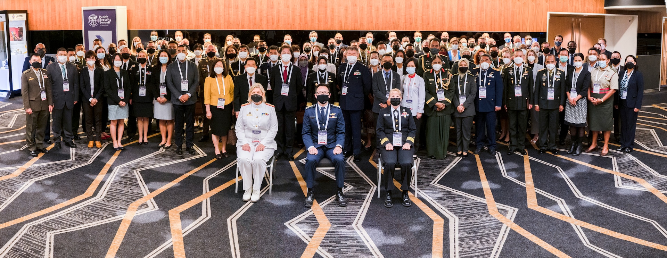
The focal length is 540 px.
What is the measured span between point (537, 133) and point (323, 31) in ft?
18.8

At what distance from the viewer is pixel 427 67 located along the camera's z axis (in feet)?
24.4

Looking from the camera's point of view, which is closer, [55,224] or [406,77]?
[55,224]

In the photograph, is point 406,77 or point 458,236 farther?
point 406,77

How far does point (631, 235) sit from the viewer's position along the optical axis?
4688mm

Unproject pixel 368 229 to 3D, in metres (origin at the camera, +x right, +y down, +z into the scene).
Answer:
(0.31, 0.90, 4.84)

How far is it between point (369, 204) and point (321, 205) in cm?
49

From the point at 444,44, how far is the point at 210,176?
16.1ft

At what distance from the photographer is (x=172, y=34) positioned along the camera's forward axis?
12219mm

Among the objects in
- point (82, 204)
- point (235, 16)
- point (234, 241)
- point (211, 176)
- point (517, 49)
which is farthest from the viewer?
point (235, 16)

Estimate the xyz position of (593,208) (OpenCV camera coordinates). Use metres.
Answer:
(2.58, 0.79, 5.34)

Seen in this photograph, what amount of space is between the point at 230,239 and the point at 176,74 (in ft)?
11.3

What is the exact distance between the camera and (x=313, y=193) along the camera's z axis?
5551 mm

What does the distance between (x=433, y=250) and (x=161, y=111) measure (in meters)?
4.79

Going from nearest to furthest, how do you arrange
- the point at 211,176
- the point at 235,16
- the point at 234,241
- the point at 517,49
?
the point at 234,241 → the point at 211,176 → the point at 517,49 → the point at 235,16

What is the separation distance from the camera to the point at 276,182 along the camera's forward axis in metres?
6.18

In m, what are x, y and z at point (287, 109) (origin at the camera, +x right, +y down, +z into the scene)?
(-0.61, -0.26, 7.07)

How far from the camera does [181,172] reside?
6.54m

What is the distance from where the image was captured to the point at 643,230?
480 centimetres

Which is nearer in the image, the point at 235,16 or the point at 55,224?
the point at 55,224

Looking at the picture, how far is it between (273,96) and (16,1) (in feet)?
32.7

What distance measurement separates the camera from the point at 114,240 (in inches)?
178

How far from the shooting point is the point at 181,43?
32.2 ft
